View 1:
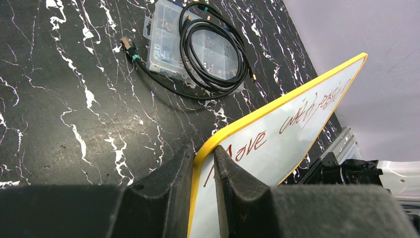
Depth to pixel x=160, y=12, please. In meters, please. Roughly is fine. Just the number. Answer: 0.38
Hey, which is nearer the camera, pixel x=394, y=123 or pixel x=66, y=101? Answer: pixel x=66, y=101
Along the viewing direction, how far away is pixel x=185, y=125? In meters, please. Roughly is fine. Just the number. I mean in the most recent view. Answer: 0.40
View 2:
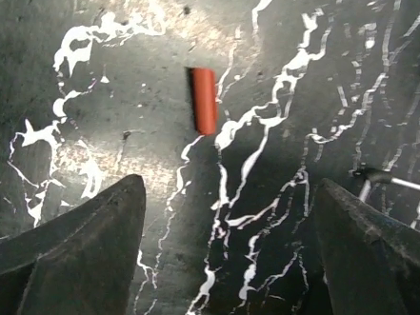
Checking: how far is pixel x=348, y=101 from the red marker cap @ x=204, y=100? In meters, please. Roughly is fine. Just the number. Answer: 0.12
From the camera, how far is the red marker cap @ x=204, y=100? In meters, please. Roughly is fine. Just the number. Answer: 0.25
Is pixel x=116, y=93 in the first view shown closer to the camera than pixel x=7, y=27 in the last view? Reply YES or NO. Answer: NO.
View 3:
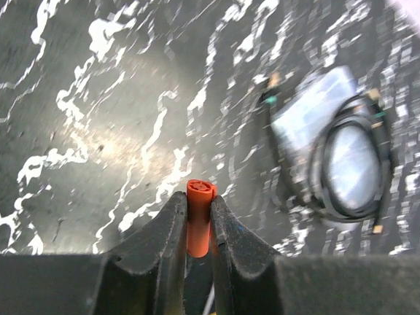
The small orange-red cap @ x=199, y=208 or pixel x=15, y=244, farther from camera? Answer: pixel x=15, y=244
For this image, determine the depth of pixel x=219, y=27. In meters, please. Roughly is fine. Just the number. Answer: 0.39
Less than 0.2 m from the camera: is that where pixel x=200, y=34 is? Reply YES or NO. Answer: NO.
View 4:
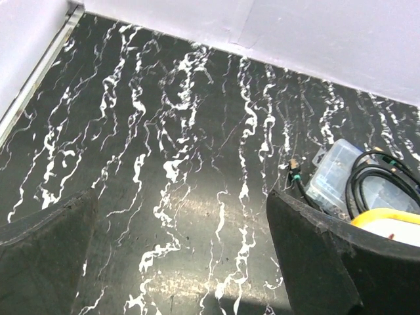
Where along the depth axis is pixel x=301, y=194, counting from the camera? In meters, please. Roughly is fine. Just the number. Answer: 0.51
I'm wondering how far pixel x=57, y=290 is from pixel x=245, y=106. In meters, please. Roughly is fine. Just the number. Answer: 0.53
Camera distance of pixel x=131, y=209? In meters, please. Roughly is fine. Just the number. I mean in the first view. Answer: 0.04
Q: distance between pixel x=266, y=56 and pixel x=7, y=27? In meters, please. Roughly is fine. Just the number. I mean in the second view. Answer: 0.15
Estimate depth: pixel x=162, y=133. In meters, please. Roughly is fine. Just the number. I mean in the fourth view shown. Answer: 0.49
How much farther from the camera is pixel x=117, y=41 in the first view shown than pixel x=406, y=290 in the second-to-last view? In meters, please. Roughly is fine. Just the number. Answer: 0.33
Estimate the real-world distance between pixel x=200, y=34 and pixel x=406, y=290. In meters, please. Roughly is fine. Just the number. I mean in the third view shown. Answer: 0.39
